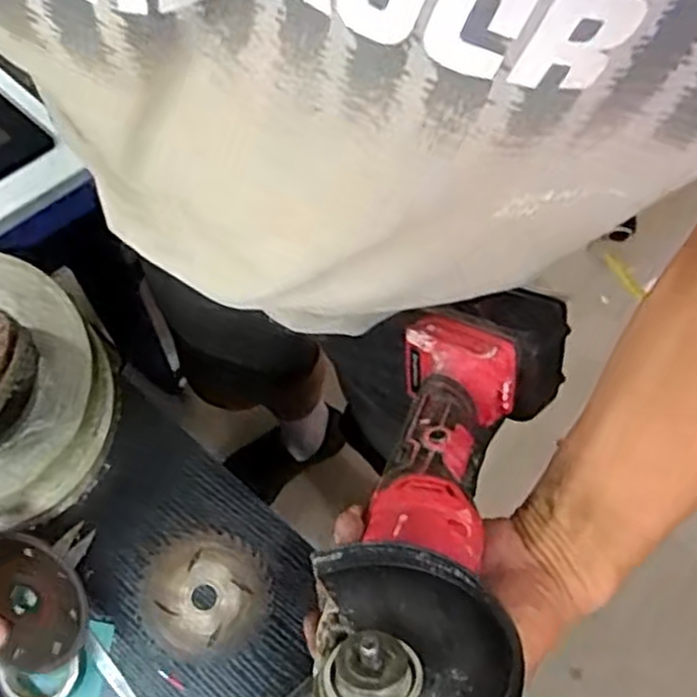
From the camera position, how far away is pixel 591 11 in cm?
23.1

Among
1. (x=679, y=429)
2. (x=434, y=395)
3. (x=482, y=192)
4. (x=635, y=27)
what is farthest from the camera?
(x=434, y=395)

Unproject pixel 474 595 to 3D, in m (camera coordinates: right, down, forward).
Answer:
(0.055, 0.110, 0.323)

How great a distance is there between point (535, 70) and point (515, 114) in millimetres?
19

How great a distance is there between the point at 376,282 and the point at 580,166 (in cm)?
11.9

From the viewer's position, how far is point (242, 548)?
55.8 centimetres

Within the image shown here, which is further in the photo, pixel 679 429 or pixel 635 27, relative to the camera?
pixel 679 429

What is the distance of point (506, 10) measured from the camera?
0.236 m

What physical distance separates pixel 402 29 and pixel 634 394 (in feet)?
0.733

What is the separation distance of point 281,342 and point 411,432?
34.1 cm

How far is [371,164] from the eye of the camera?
0.303 meters

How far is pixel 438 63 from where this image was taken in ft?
0.844

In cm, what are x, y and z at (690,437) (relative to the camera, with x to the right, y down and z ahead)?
(16.1, 4.5, 36.9)

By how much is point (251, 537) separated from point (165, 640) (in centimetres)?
10.2

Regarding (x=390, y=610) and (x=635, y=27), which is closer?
(x=635, y=27)

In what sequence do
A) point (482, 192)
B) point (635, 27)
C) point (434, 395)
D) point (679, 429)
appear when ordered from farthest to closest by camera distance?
point (434, 395), point (679, 429), point (482, 192), point (635, 27)

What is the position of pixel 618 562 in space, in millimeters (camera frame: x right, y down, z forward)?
(140, 113, 390)

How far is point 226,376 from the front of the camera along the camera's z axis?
3.054ft

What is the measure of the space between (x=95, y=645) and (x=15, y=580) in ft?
0.315

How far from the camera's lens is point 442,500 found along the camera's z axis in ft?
1.302

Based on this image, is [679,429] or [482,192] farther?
[679,429]

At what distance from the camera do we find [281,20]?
0.272 metres

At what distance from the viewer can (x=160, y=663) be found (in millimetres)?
526
